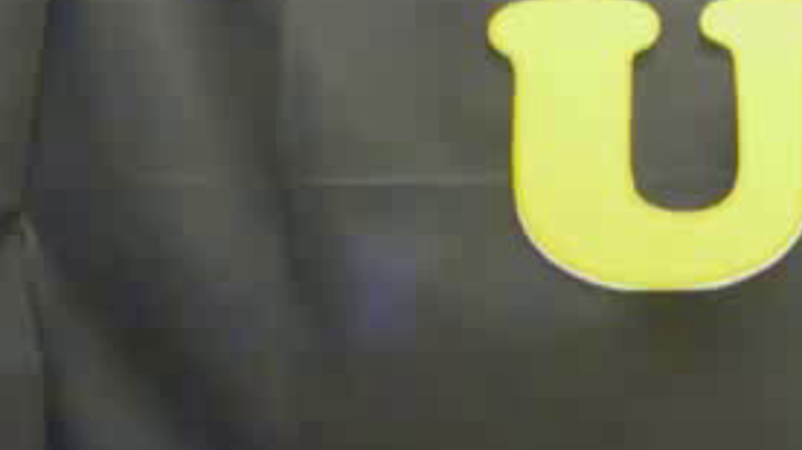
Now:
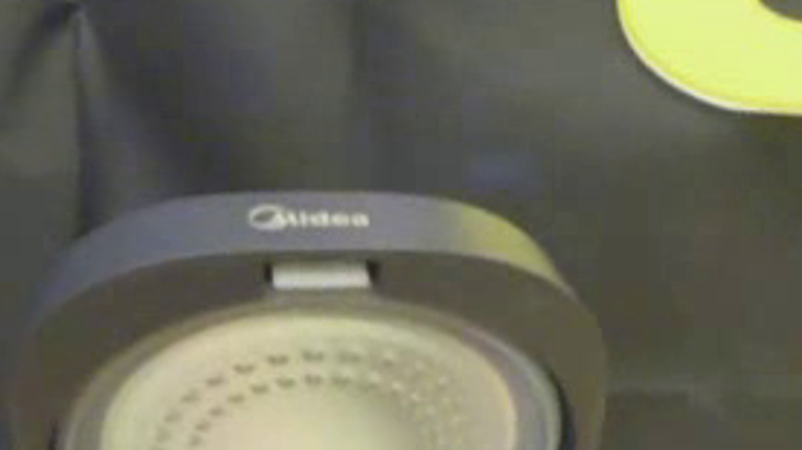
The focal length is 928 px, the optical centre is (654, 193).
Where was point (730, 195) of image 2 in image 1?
[626, 357]
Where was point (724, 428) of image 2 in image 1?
out of view
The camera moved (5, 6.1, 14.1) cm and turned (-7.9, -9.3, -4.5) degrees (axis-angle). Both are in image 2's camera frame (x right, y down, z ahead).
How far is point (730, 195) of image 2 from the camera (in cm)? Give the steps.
Match in image 1: (626, 357)
Lens distortion: too large to triangulate
Depth by eye ≈ 81.4 cm
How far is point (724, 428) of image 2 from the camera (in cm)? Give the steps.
Match in image 1: out of view, so can't triangulate
Depth by eye ≈ 83.3 cm
